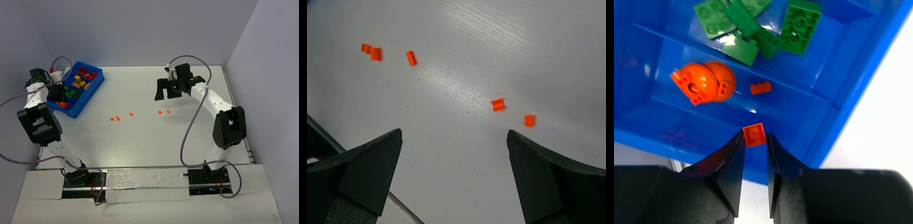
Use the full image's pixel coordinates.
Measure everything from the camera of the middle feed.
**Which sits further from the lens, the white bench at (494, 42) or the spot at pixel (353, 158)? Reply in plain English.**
Comparing the white bench at (494, 42) and the spot at pixel (353, 158), the more distant object is the white bench at (494, 42).

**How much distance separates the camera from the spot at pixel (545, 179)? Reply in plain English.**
The camera is separated from the spot at pixel (545, 179) by 8.1 centimeters.

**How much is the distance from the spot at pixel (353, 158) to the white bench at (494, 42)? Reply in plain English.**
The distance separating the spot at pixel (353, 158) and the white bench at (494, 42) is roughly 23.1 centimeters.

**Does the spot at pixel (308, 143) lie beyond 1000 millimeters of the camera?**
no

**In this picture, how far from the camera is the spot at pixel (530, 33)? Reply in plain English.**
The spot at pixel (530, 33) appears at a camera distance of 23.6 centimeters.

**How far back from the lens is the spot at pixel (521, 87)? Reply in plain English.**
From where the picture was taken, the spot at pixel (521, 87) is about 25.4 centimeters away.

